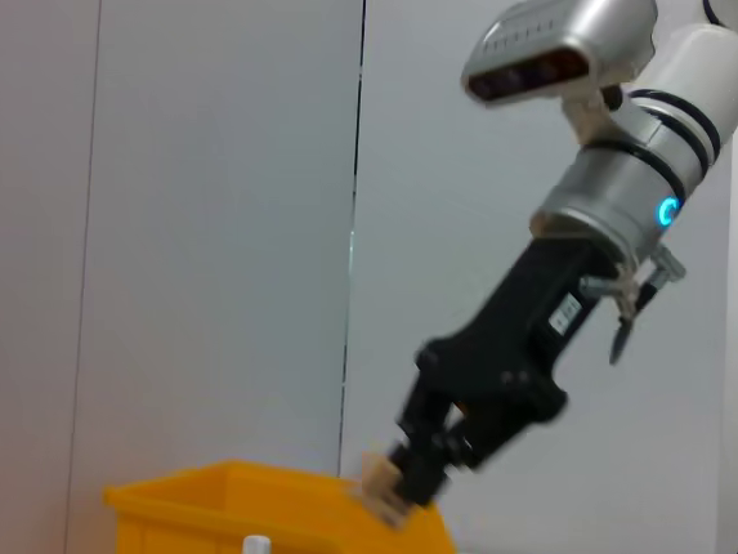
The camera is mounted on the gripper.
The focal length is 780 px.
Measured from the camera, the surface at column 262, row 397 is 0.768 m away.
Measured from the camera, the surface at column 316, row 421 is 0.867 m away.
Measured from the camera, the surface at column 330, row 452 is 0.901 m away.
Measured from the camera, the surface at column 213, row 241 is 0.691 m away.
